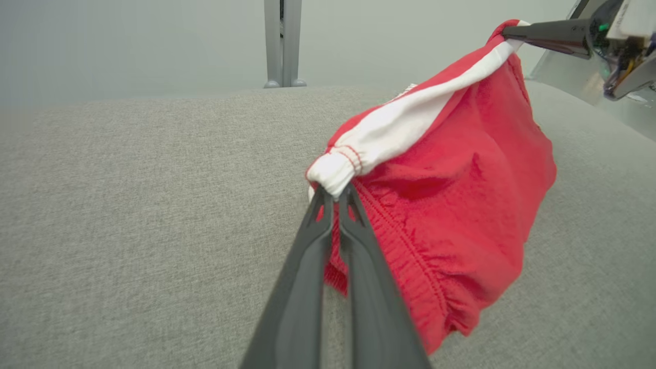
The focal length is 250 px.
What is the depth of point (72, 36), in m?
0.415
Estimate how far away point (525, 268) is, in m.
0.171
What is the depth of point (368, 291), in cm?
6.2
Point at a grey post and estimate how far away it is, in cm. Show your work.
Position in the image: (282, 43)
Edges: (266, 44), (299, 44)
Size in the image = 299 - 266 = 33 px
Actual size: about 7.5 cm
Depth = focal length * actual size / size in the image = 250 * 7.5 / 33 = 56.8 cm
